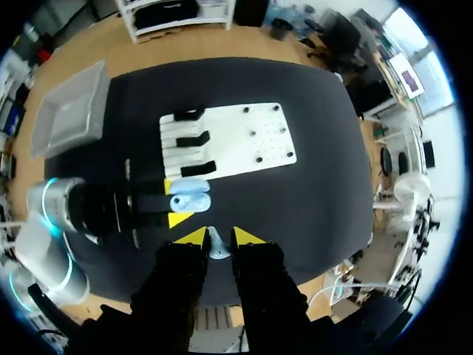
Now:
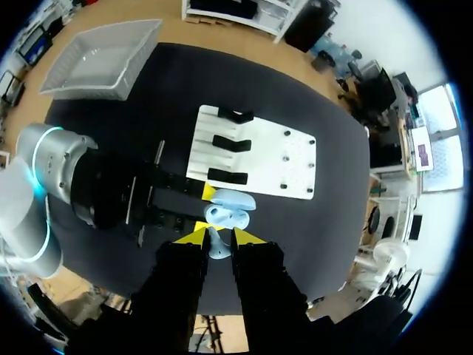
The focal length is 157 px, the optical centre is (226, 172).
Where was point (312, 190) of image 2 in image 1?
[293, 153]
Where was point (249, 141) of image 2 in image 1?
[206, 132]
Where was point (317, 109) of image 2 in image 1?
[273, 75]
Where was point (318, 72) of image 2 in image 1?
[279, 40]
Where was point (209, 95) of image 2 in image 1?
[165, 105]
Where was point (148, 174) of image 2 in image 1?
[122, 188]
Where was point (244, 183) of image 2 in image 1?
[214, 169]
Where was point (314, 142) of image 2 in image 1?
[278, 107]
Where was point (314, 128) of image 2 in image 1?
[273, 94]
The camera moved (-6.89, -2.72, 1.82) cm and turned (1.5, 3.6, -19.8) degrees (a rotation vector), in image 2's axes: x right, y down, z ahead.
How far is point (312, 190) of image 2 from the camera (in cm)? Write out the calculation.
Same point in image 1: (293, 153)
Lens distortion: too large to triangulate
Depth: about 33.4 cm
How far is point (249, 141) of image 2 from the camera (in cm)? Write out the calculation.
Same point in image 1: (206, 132)
Lens distortion: small
Corrected for the turn = (206, 132) rotated by (-1.5, -3.6, 19.8) degrees = (210, 130)
Parallax in x = 210 - 249 = -39 px
Pixels from centre = 210 - 226 = -16 px
Depth = (focal length * move right - pixels from centre * move ahead) / parallax = (157 * (-6.89) - (-16) * 1.82) / (-39) = (-1081.73 - (-29.12)) / (-39) = -1052.61 / (-39) = 27.0 cm
